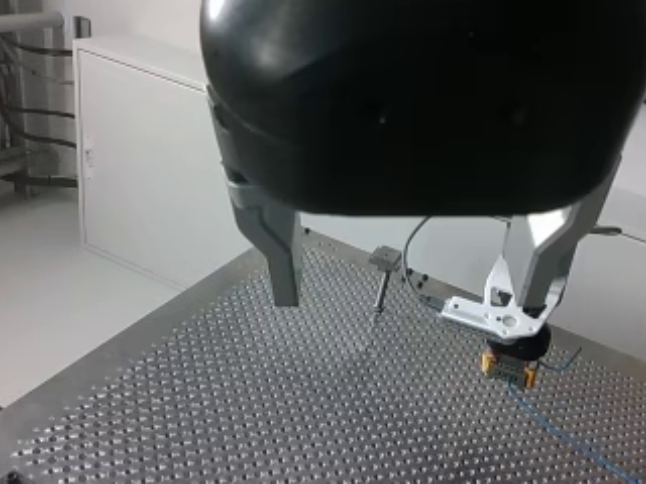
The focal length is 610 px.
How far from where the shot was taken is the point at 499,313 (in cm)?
61.2

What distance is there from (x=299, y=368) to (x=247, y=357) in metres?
0.070

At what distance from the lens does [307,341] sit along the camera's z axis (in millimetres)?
862

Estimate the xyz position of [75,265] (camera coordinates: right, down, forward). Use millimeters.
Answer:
(-824, 79, 2114)

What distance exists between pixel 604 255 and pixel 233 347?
0.925 meters

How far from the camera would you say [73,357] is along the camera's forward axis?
1729mm

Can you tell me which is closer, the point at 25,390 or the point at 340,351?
the point at 340,351

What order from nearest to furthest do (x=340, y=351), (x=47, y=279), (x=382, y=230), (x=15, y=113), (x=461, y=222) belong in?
1. (x=340, y=351)
2. (x=461, y=222)
3. (x=382, y=230)
4. (x=47, y=279)
5. (x=15, y=113)

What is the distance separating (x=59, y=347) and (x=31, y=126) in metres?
1.004

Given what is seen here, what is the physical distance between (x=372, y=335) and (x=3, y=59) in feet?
6.104

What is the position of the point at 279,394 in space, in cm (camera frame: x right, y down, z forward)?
(-5.4, 18.9, 76.1)

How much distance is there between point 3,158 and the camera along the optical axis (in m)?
2.302

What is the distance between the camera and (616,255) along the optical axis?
133.7cm

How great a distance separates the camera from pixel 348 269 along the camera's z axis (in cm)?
105.5

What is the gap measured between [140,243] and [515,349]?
62.94 inches

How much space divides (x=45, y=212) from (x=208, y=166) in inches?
36.13

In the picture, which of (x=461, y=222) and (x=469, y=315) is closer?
(x=469, y=315)

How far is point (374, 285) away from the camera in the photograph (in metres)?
1.025

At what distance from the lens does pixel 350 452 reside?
2.287ft

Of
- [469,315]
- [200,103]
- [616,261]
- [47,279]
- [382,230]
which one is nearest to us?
[469,315]

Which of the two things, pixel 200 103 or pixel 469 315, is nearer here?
pixel 469 315

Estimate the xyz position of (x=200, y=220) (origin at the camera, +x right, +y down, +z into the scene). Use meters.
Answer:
(-0.372, -0.064, 1.904)

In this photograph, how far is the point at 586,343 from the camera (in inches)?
38.46
